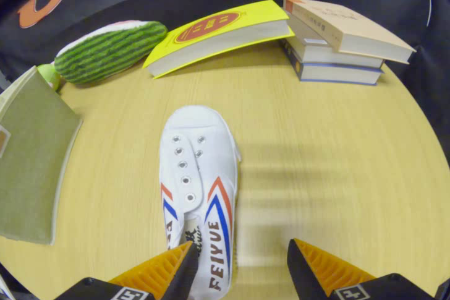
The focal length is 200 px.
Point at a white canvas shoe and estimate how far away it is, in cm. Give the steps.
Position in the image: (198, 151)
Edge pixels: (162, 208), (234, 208)
Size in pixels = 234 - 162 = 72 px
Actual size: about 6.5 cm
Distance from the camera = focal length * actual size / size in pixels = 200 * 6.5 / 72 = 18.1 cm
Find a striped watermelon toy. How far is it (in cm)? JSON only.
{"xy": [102, 54], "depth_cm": 25.6}
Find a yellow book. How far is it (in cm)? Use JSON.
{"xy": [248, 25], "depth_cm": 22.7}
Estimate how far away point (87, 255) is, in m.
0.178
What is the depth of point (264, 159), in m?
0.240
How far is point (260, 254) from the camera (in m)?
0.186
